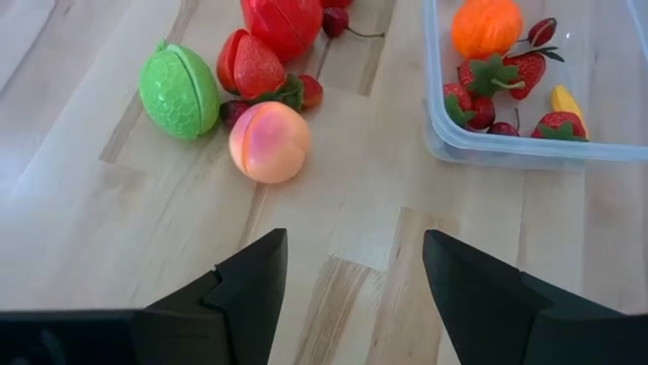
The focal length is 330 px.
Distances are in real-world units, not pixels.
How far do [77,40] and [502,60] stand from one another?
34.3 centimetres

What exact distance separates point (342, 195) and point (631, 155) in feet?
0.567

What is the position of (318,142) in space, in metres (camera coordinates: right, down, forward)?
(-0.006, -0.033, 0.250)

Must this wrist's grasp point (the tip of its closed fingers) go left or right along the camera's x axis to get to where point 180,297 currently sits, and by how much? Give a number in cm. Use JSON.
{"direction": "left", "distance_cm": 3.8}

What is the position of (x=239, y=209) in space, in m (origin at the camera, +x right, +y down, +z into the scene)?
(-0.061, 0.016, 0.230)

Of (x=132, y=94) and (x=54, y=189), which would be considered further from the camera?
(x=132, y=94)

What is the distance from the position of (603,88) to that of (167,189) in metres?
0.366

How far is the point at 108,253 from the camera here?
21.6 cm

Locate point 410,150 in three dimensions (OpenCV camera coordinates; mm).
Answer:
(64, -27, 252)

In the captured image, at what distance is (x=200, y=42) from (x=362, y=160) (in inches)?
6.64

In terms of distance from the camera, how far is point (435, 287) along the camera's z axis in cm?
9.5

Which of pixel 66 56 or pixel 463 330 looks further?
pixel 66 56

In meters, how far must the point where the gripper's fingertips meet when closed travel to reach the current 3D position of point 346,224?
0.122

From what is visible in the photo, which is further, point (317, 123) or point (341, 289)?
point (317, 123)

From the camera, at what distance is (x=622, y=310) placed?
0.731ft

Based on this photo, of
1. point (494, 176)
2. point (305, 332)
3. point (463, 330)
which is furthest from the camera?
point (494, 176)

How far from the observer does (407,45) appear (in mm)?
283

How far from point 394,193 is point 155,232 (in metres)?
0.170

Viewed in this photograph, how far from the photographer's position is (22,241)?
21.5cm

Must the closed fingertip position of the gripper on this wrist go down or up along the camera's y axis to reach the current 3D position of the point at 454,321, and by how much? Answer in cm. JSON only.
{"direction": "down", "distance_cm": 1.7}

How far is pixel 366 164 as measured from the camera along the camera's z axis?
246mm

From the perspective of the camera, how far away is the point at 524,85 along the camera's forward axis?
24.4 centimetres

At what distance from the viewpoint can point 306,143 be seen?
0.724 feet

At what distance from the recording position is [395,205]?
0.780 feet

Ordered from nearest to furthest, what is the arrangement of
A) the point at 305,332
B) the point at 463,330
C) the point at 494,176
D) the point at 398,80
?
the point at 463,330 < the point at 305,332 < the point at 494,176 < the point at 398,80

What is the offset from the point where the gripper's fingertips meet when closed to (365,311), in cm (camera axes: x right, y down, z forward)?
(1.5, 6.3, 10.5)

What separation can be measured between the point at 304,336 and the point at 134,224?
13.7 centimetres
